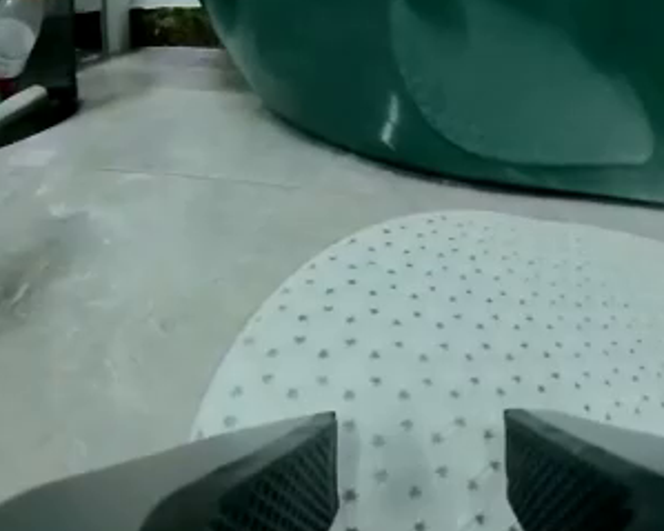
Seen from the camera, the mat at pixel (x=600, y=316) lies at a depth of 17.5 centimeters.
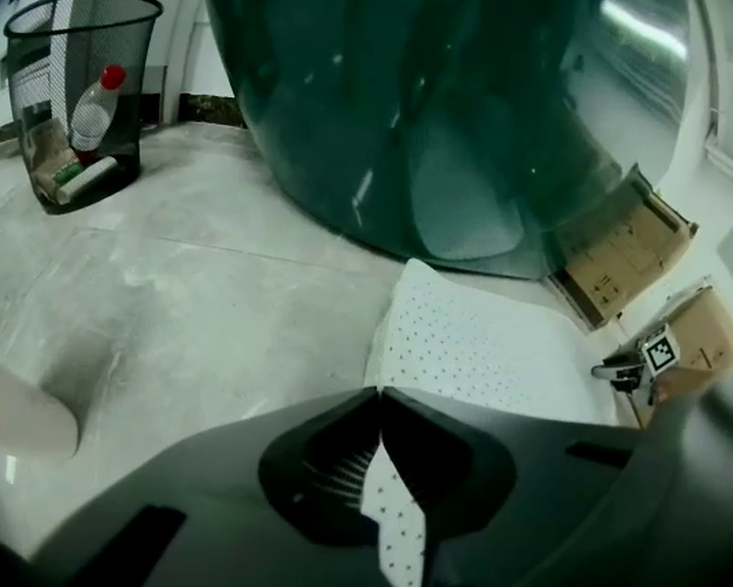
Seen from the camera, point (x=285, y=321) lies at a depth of 16.9 centimeters.
